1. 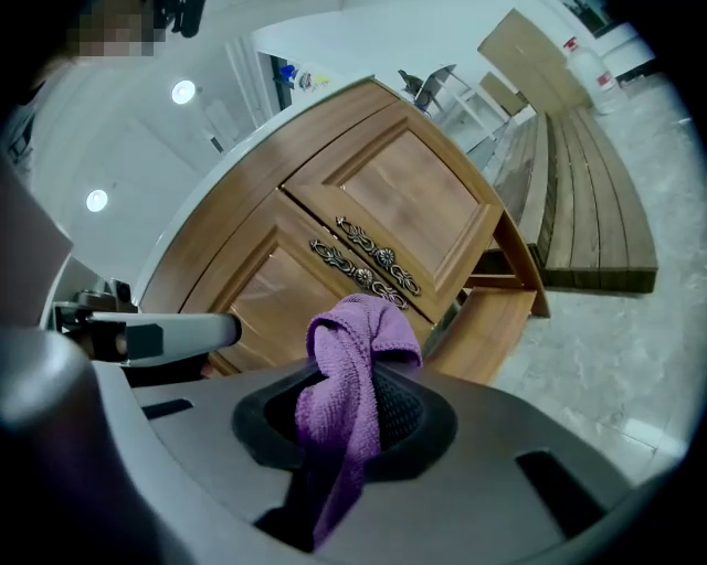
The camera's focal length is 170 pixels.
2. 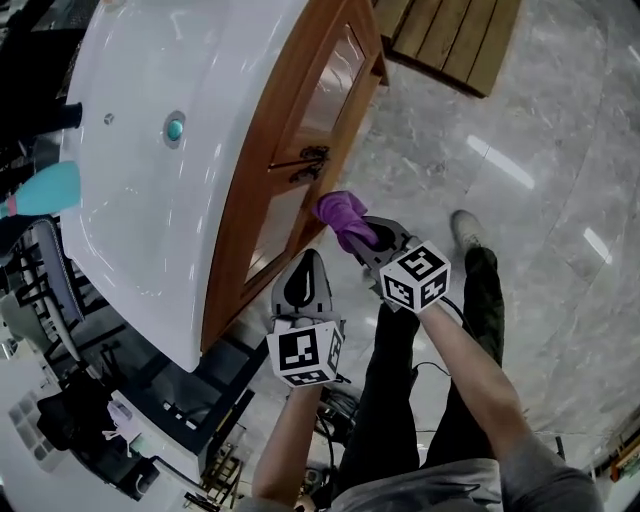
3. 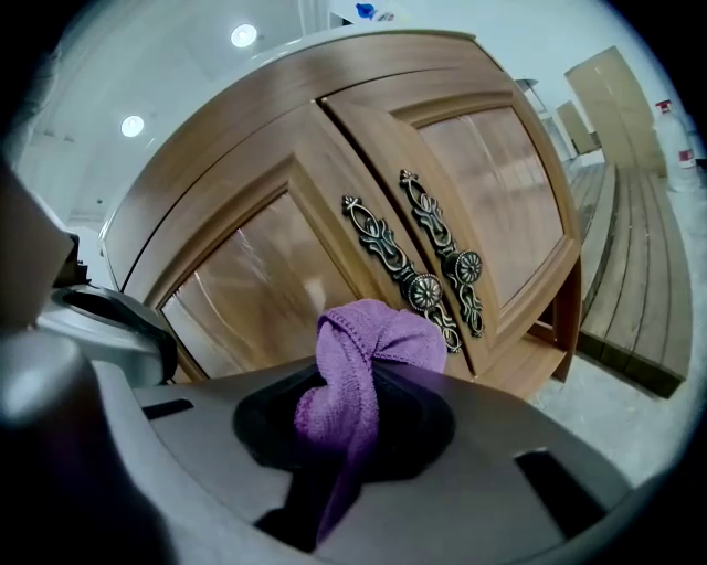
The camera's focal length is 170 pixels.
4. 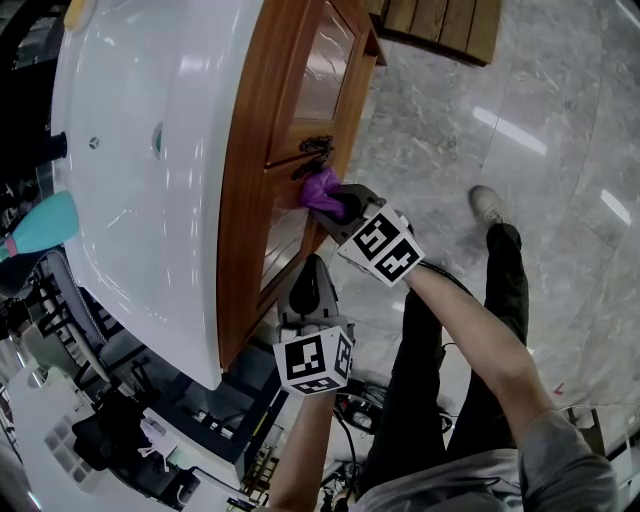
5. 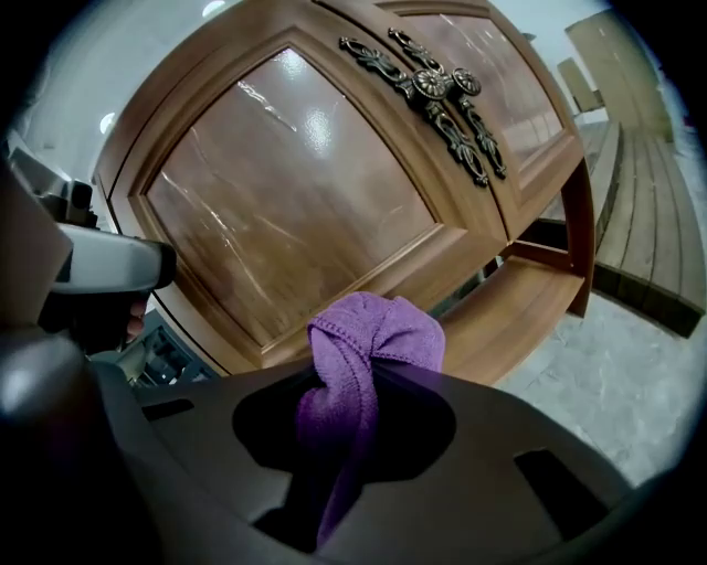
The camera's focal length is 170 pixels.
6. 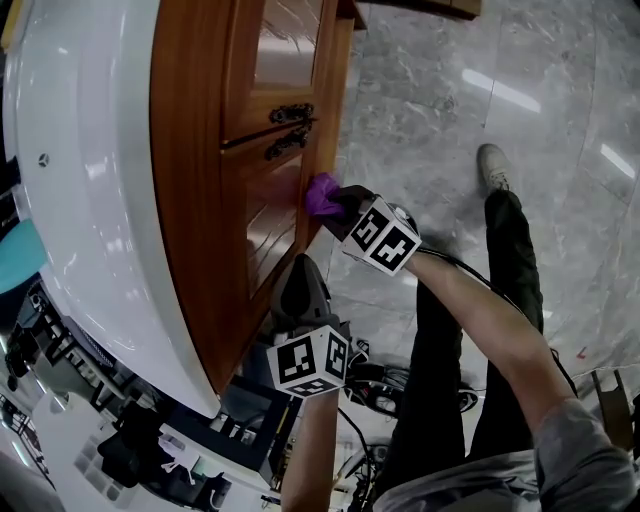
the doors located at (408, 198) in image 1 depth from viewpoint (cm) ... 21
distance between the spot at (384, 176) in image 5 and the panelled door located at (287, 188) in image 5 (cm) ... 6
